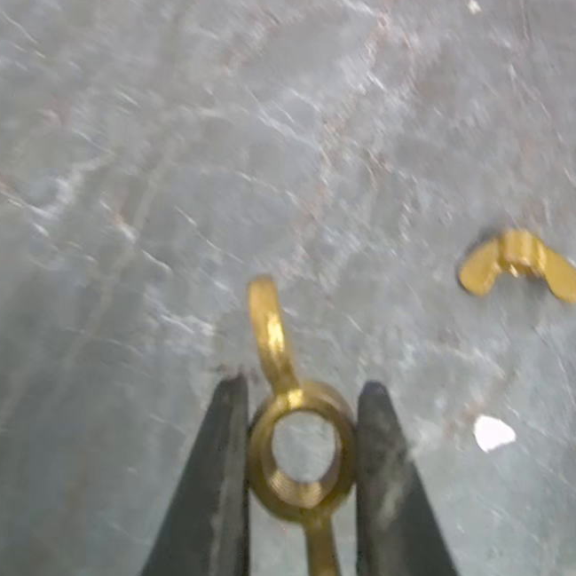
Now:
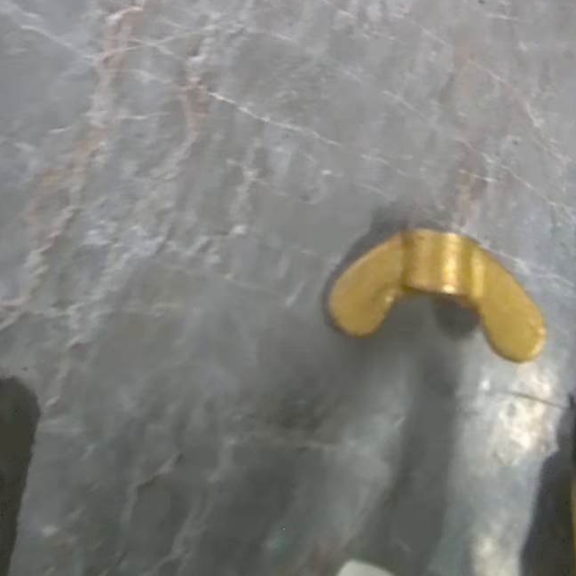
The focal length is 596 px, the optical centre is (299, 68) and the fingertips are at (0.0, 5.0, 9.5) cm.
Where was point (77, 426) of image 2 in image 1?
[330, 335]
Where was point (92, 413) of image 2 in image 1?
[337, 329]
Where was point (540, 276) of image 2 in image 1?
out of view
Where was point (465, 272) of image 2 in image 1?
[534, 252]
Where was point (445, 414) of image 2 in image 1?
[531, 341]
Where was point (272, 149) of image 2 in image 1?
[419, 195]
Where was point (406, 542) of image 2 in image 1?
[514, 409]
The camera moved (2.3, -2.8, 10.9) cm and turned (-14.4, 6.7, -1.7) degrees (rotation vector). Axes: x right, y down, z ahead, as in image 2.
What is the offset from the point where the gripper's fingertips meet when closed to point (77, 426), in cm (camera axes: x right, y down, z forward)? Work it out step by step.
Match in image 1: (330, 335)
Lens distortion: small
With the camera's turn undone = (330, 335) rotated by (14.4, -6.7, 1.7) degrees = (255, 170)
Disparity in y = 170 - 426 = -256 px
Pixels from centre = 170 - 68 = 102 px
Depth = (focal length * move down - pixels from centre * move ahead) / disparity = (596 * (-2.8) - 102 * 10.9) / (-256) = (-1668.8 - 1111.8) / (-256) = -2780.6 / (-256) = 10.9 cm
Right of the camera ≈ -4.1 cm
Down from the camera ≈ 6.2 cm
Offset = (right, down, depth) - fingertips = (-4.1, 6.2, 10.9) - (0.0, 5.0, 9.5) = (-4.1, 1.2, 1.4) cm
Would the fingertips close on that exact spot? maybe
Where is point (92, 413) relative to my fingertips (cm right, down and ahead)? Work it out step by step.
Match in image 1: (337, 329)
Lens distortion: small
With the camera's turn undone = (337, 329) rotated by (14.4, -6.7, 1.7) degrees = (262, 165)
Disparity in y = 165 - 413 = -248 px
Pixels from centre = 165 - 68 = 97 px
Depth = (focal length * move down - pixels from centre * move ahead) / disparity = (596 * (-2.8) - 97 * 10.9) / (-248) = (-1668.8 - 1057.3) / (-248) = -2726.1 / (-248) = 11.0 cm
Right of the camera ≈ -3.8 cm
Down from the camera ≈ 6.0 cm
Offset = (right, down, depth) - fingertips = (-3.8, 6.0, 11.0) - (0.0, 5.0, 9.5) = (-3.8, 1.0, 1.5) cm
Would the fingertips close on that exact spot? maybe
